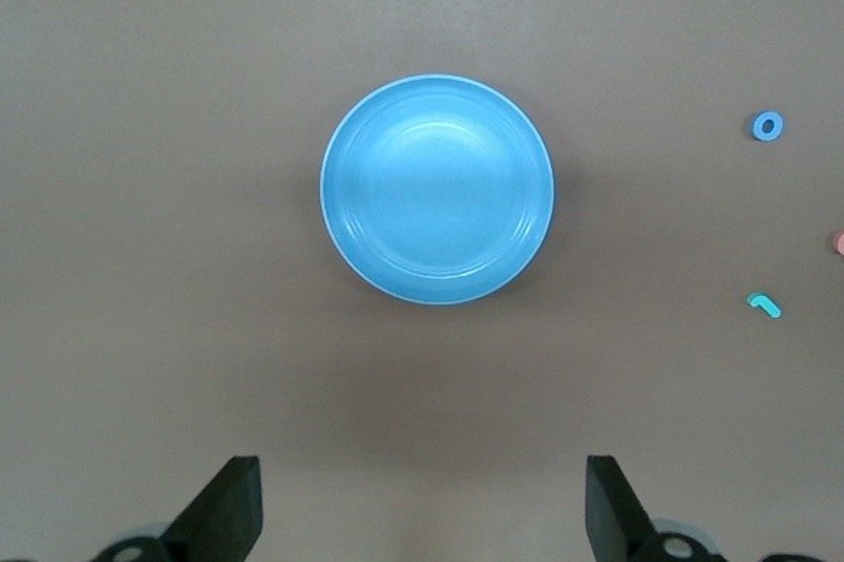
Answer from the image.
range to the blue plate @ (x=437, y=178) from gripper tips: 0.35 m
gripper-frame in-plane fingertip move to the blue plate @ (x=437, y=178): left 0.01 m / up 0.10 m
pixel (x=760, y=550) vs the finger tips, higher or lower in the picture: lower
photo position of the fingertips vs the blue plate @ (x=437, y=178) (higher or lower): lower
